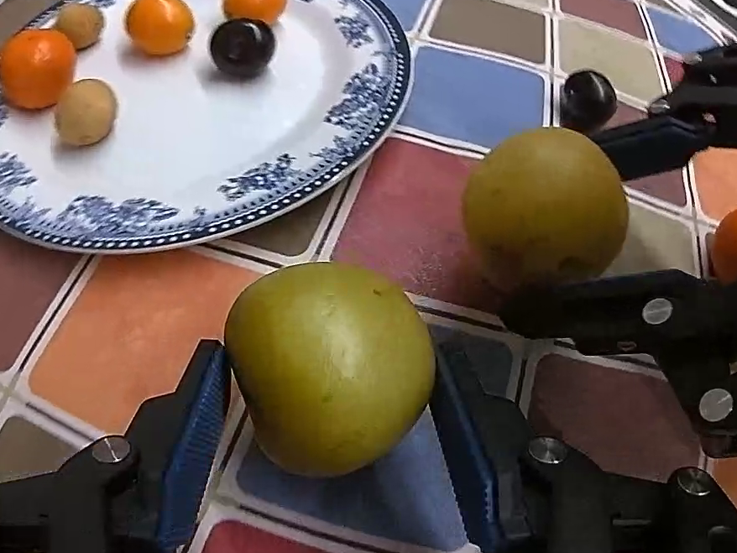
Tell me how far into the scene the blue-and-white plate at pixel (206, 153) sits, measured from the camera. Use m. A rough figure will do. 0.20 meters
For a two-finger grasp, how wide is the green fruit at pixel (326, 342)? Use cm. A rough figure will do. 4 centimeters
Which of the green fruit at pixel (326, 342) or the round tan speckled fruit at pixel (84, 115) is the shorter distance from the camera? the green fruit
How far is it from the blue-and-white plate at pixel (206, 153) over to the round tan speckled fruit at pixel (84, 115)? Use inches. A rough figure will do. 2 inches
